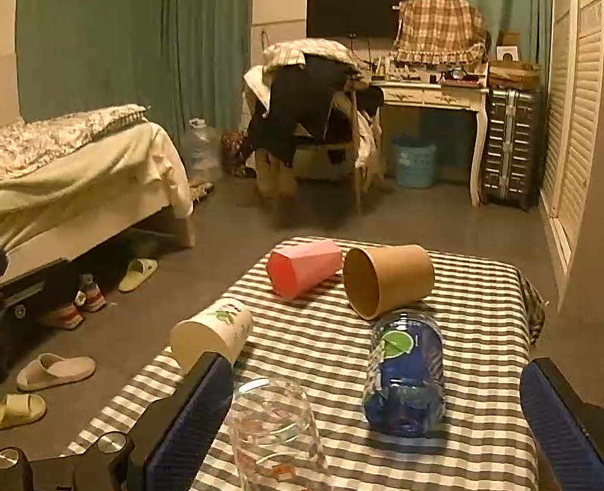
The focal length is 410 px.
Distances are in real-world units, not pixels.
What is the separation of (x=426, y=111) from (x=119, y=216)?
6.539 feet

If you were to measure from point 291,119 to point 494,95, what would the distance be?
1173 mm

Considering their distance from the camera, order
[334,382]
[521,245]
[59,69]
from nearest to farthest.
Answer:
[334,382], [521,245], [59,69]

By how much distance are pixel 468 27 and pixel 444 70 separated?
0.344 m

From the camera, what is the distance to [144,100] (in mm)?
3332

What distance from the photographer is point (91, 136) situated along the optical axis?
4.393 feet

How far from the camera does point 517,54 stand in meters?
2.139

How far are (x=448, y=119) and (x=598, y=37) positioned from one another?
1.391 metres

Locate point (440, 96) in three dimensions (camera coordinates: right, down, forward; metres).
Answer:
(0.763, -0.855, 2.146)

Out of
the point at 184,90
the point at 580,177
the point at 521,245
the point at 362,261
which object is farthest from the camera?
the point at 184,90

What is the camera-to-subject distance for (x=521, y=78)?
1900mm

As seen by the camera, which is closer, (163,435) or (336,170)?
(163,435)

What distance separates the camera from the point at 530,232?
1.898m

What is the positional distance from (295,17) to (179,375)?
3004 mm

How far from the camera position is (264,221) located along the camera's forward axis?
86.87 inches

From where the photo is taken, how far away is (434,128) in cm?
255.2

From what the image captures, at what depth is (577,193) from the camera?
4.411 feet

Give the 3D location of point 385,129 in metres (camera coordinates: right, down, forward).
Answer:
(0.555, -0.803, 2.729)

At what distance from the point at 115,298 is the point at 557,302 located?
5.598 feet

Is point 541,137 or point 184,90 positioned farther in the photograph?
point 184,90

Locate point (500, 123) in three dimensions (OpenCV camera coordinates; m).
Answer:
(1.088, -0.697, 2.050)

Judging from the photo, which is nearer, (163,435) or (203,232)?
(163,435)

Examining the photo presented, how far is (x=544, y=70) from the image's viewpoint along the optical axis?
83.28 inches
